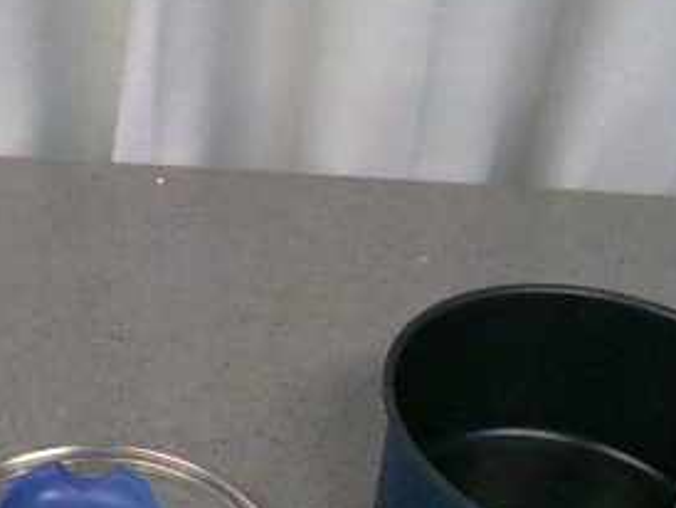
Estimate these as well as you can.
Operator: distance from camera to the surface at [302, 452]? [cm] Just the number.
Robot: 46.6
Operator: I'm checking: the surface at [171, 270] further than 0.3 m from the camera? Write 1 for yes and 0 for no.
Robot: 1
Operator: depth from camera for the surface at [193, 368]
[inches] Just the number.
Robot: 20.3
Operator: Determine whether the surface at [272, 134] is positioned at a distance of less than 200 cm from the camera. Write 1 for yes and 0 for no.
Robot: 1
